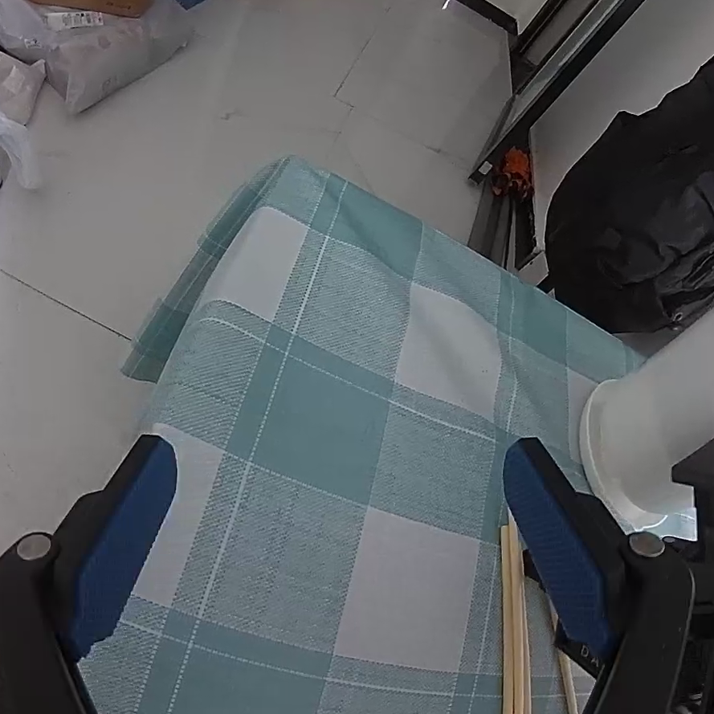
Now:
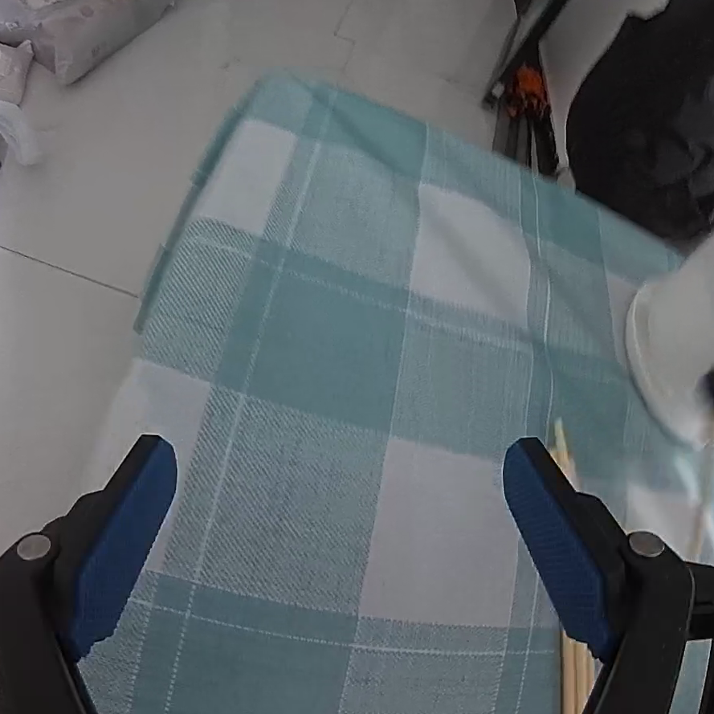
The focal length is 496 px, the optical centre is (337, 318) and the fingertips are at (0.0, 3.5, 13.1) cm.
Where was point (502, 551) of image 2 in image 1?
[456, 610]
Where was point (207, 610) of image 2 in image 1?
[207, 642]
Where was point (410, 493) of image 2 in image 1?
[382, 556]
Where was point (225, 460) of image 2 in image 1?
[232, 517]
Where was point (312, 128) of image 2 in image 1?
[322, 221]
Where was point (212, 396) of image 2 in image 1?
[223, 462]
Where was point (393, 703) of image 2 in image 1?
out of view
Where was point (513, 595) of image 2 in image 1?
[462, 647]
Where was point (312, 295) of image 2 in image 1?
[312, 380]
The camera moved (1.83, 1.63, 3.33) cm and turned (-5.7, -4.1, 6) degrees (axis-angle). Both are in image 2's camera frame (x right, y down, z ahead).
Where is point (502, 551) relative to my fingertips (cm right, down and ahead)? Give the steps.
In image 1: (456, 610)
Lens distortion: too large to triangulate
Depth ≈ 19.0 cm
Right of the camera ≈ 7.2 cm
Down from the camera ≈ 10.1 cm
Offset = (right, down, depth) - fingertips = (7.2, 10.1, 19.0) - (0.0, 3.5, 13.1) = (7.2, 6.6, 5.9) cm
Is that point where the fingertips would close? no
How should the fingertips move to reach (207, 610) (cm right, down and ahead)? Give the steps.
In image 1: (207, 642)
Lens distortion: large, but it mostly cancels out here
Corrected for the turn = (207, 642) rotated by (5.7, 4.1, -6) degrees = (280, 581)
Parallax in x = 280 - 207 = 73 px
Pixels from centre = 280 - 337 = -57 px
Depth = (focal length * move right - pixels from centre * move ahead) / parallax = (496 * 1.83 - (-57) * 3.33) / 73 = (907.68 - (-189.81)) / 73 = 1097.49 / 73 = 15.0 cm
Right of the camera ≈ -4.6 cm
Down from the camera ≈ 10.3 cm
Offset = (right, down, depth) - fingertips = (-4.6, 10.3, 15.0) - (0.0, 3.5, 13.1) = (-4.6, 6.8, 1.9) cm
Is that point where the fingertips would close? no
